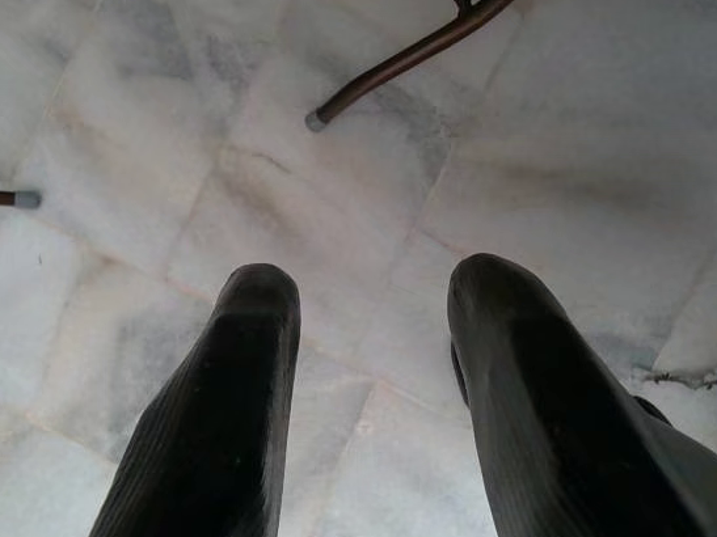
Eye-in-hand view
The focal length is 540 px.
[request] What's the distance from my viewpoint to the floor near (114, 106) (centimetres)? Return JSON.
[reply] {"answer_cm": 73.8}
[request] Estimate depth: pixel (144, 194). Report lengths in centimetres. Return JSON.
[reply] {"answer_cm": 71.8}
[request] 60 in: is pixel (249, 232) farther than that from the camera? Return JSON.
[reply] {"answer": false}
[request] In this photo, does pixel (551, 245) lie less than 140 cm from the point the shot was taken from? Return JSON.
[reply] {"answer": true}
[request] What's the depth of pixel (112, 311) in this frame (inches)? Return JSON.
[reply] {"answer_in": 28.0}
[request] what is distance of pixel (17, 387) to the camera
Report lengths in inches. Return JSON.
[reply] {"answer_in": 28.5}
